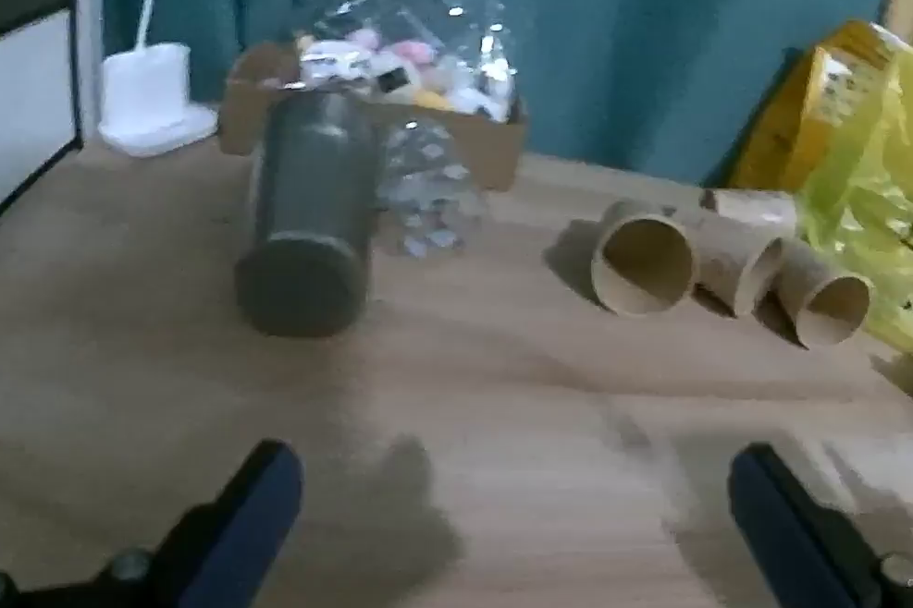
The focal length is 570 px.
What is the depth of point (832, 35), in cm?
44.8
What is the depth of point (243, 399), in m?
0.244
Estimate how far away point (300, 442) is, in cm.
23.4
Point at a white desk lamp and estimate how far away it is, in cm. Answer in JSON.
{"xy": [151, 115], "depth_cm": 41.2}
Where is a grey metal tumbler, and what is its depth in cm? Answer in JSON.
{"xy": [305, 264], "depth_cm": 25.7}
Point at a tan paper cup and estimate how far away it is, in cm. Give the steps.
Location: (644, 264)
Opposite edges: (592, 258), (696, 258)
Apparent size = 696 - 592 = 104 px
True size ≈ 7.3 cm
Depth = focal length × true size / apparent size = 570 × 7.3 / 104 = 40.0 cm
